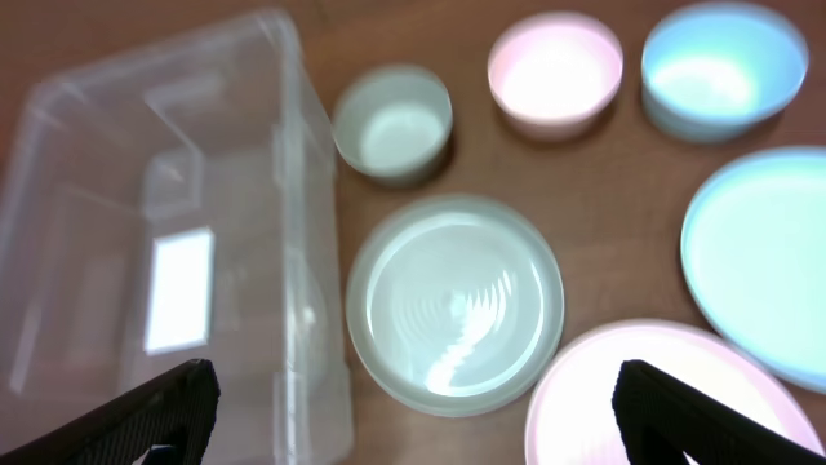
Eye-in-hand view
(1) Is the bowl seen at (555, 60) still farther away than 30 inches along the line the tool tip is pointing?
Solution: Nope
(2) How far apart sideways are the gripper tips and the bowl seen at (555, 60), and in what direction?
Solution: That's 14.8 centimeters right.
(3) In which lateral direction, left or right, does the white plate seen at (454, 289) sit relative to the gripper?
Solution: Looks like right.
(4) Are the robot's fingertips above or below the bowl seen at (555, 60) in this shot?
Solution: The robot's fingertips appear below the bowl seen at (555, 60) in the shot.
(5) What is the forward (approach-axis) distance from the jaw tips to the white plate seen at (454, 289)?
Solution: 25.1 centimeters more.
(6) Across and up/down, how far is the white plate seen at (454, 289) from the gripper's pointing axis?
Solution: The gripper should go 3.9 centimeters right and 13.5 centimeters down.
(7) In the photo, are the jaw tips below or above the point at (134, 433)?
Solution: In the photo, the jaw tips are above the point at (134, 433).
